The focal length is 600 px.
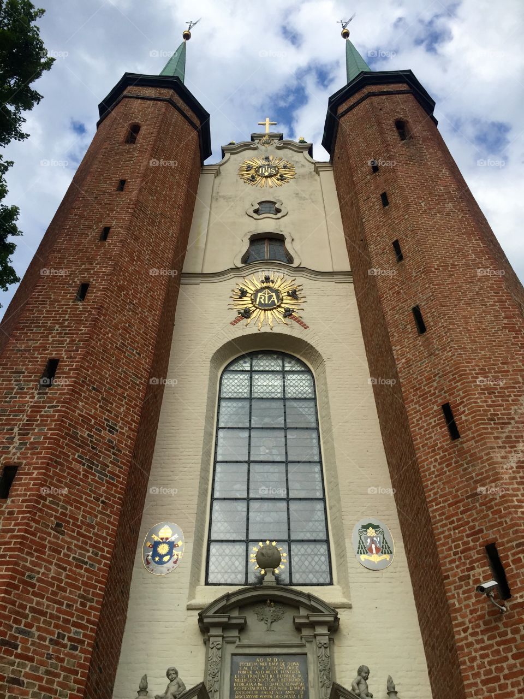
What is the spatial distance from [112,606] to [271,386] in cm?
586

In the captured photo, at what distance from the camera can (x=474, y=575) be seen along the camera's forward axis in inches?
300

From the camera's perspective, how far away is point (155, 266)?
1277cm

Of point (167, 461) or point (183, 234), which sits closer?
point (167, 461)

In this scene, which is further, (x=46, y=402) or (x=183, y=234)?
(x=183, y=234)

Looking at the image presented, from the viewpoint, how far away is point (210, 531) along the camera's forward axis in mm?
10438

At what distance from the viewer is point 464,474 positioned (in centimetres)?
847

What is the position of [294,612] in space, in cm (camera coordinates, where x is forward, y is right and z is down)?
(893, 48, 392)

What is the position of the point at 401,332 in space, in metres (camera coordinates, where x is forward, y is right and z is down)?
(11.14, 2.59, -0.32)

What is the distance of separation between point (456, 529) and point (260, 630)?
3.17 meters

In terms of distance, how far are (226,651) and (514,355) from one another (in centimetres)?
642

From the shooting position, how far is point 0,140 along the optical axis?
36.7ft

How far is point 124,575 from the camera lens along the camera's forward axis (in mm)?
8922

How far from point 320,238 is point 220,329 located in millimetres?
4680

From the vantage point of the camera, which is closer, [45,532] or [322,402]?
[45,532]

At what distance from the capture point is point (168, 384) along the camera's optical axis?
12.4 meters

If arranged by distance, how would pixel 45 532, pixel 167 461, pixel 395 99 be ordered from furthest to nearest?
pixel 395 99 > pixel 167 461 > pixel 45 532

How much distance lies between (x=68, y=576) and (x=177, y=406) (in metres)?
4.79

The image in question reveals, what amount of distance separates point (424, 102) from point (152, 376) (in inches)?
505

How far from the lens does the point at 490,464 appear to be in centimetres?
827

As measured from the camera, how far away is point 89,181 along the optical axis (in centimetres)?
1417

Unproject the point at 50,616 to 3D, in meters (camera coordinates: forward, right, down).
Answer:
(7.14, -2.52, 3.17)

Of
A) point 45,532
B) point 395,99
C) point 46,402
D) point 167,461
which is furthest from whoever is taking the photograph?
point 395,99
